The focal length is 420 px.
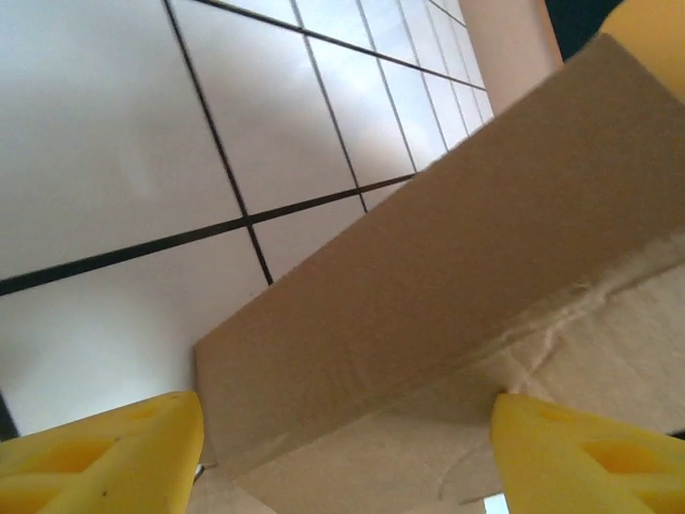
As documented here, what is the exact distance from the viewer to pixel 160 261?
142mm

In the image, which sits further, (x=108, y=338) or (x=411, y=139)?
(x=411, y=139)

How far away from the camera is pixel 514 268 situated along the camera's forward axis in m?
0.082

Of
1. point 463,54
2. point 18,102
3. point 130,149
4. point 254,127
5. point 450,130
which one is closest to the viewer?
point 18,102

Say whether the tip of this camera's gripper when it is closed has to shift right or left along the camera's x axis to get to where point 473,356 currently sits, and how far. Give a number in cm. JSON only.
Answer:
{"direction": "right", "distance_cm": 2.5}

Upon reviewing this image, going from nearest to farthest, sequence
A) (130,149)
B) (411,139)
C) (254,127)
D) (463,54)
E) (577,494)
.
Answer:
(577,494), (130,149), (254,127), (411,139), (463,54)

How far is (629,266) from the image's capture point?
0.072 metres

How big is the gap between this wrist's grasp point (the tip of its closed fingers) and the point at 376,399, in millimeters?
7

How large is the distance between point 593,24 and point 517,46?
106 millimetres

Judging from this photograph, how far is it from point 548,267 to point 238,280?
0.119m

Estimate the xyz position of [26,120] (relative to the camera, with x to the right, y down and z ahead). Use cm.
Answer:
(-8.9, -3.9, 11.8)

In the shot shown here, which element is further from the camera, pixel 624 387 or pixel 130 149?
pixel 130 149

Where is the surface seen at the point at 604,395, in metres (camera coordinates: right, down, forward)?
(0.059, 0.031, 0.094)

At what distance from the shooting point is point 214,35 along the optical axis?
0.188 metres

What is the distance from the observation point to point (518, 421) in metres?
0.082

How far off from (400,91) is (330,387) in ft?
1.027

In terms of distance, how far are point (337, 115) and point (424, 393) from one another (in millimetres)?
208

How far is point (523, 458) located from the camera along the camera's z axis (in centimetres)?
7.9

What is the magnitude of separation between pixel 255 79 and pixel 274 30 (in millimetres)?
43

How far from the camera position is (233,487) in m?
0.143

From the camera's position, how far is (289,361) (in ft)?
0.375

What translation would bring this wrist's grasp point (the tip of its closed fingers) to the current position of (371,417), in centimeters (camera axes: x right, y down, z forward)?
(0.6, 0.2, 0.3)

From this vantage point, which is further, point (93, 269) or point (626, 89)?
point (93, 269)

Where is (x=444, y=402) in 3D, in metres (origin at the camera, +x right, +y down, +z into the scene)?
(0.023, 0.031, 0.093)

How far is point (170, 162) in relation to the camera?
0.154 meters

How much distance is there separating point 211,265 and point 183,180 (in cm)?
3.3

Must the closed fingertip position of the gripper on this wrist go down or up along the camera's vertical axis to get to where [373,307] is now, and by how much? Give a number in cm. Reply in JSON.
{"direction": "up", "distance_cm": 2.3}
